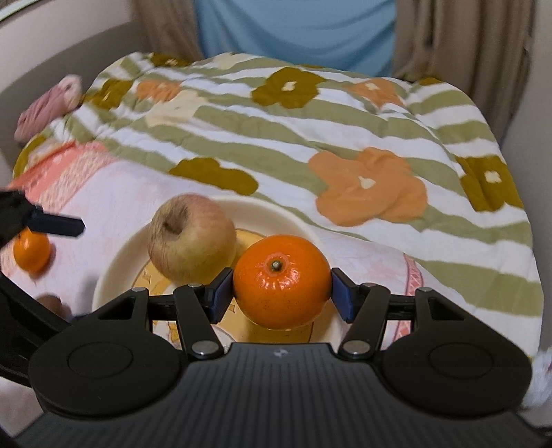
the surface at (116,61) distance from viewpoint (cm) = 101.1
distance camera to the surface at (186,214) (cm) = 17.6
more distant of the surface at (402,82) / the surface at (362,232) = surface at (402,82)
